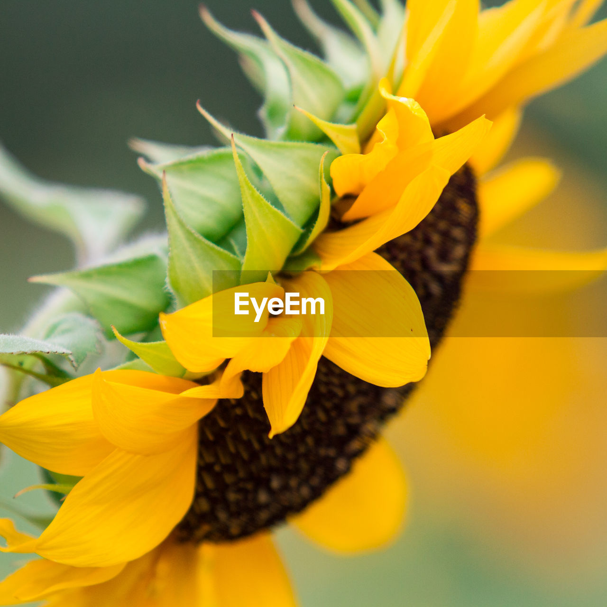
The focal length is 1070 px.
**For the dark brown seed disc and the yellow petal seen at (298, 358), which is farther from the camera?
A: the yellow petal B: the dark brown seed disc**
B

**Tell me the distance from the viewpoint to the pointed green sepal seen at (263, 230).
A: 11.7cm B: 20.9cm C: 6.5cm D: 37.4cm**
B

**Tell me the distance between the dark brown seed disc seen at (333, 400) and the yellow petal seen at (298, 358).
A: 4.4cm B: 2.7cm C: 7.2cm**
A

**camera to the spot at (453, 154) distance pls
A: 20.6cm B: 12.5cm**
A

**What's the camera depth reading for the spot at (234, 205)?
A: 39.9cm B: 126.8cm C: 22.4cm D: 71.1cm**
C

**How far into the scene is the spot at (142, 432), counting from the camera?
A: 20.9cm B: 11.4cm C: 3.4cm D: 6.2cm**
A

